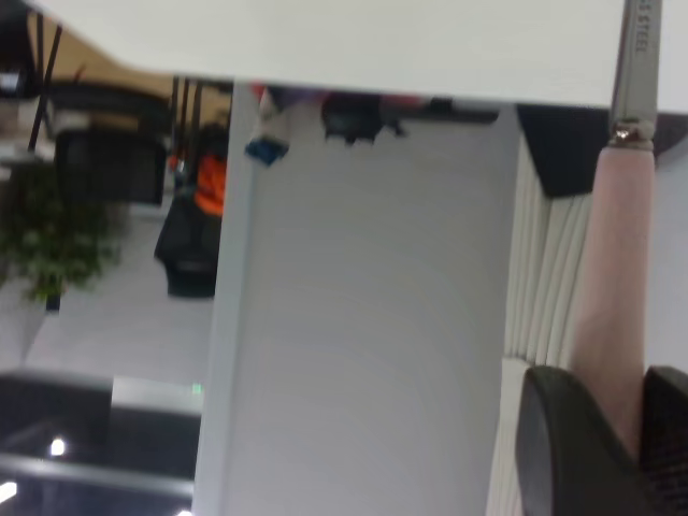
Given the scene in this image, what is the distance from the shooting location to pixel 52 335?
375.8cm

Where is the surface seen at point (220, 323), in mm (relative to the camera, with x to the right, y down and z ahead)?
(-292, 128, 1476)

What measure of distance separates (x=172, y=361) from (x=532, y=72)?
336.5cm

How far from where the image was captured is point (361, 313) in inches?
56.01

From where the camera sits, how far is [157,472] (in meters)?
3.67

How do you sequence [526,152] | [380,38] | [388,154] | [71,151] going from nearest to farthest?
[380,38]
[526,152]
[388,154]
[71,151]

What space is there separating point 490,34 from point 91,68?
2.36m

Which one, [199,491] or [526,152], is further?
[199,491]

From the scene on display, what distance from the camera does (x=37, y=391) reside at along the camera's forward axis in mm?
3788

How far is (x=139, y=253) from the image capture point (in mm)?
3667

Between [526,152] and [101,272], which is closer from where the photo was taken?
[526,152]

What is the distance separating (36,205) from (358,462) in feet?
9.60

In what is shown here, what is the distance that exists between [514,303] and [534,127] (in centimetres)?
36.0

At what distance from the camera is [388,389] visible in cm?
140.9

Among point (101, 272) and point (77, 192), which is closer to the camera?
point (77, 192)

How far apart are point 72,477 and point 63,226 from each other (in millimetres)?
1421

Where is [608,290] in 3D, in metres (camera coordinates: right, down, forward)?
(0.045, 0.004, 0.116)

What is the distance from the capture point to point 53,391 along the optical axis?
3773 mm

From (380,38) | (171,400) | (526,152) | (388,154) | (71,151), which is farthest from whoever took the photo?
(171,400)

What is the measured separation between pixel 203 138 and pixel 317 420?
1.71 metres

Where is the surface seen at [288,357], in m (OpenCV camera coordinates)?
(-0.137, 0.202, 1.447)

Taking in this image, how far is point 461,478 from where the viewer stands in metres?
1.38

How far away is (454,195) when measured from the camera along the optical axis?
1.40m
